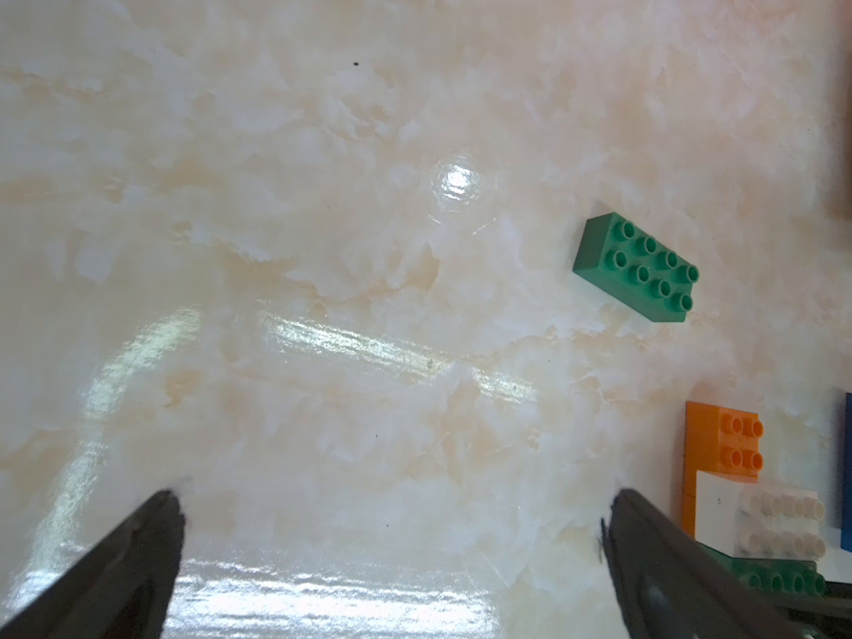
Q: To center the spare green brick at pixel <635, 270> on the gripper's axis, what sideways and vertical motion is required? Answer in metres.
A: right 0.123 metres / down 0.023 metres
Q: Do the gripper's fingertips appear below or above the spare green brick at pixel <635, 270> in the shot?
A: below
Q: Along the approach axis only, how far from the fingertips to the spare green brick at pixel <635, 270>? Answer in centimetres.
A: 14.3 centimetres
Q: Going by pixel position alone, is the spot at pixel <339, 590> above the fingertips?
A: no
